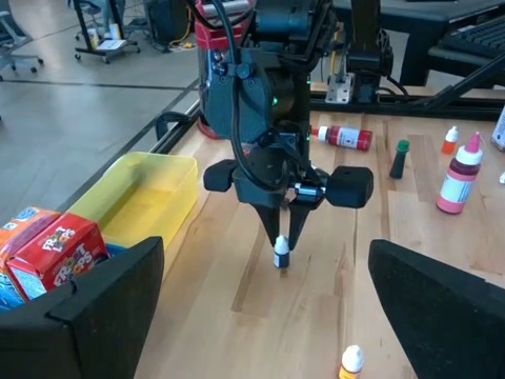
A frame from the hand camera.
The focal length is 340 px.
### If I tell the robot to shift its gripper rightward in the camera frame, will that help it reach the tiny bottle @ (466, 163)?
yes

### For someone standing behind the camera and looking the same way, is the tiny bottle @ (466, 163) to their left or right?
right

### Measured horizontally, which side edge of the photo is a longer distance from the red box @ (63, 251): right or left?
right

